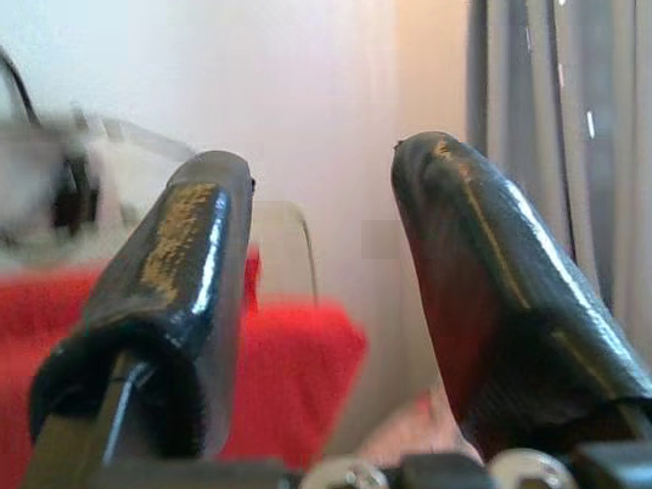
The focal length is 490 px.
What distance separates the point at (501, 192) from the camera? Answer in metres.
0.070 metres
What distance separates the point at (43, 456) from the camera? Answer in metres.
0.058 metres
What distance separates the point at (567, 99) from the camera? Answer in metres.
1.031 metres
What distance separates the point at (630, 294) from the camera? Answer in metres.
1.038 metres
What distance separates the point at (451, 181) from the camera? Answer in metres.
0.072 metres
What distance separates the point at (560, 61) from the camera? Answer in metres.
1.025 metres
